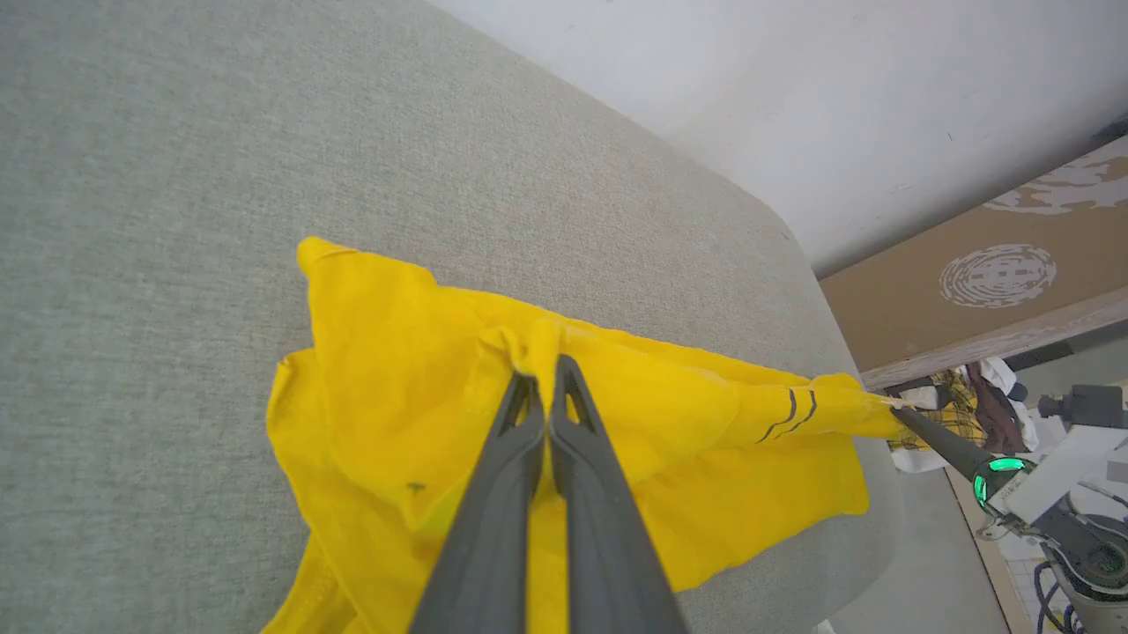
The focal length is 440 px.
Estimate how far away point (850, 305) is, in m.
1.017
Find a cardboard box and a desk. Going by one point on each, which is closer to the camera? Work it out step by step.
Cardboard box: at (969, 291), depth ≈ 83.9 cm
Desk: at (175, 175), depth ≈ 15.7 cm
Depths: 15.7 < 83.9
Answer: desk
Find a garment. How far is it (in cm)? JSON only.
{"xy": [380, 352], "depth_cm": 15.1}
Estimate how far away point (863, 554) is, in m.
0.362
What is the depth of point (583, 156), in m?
0.342
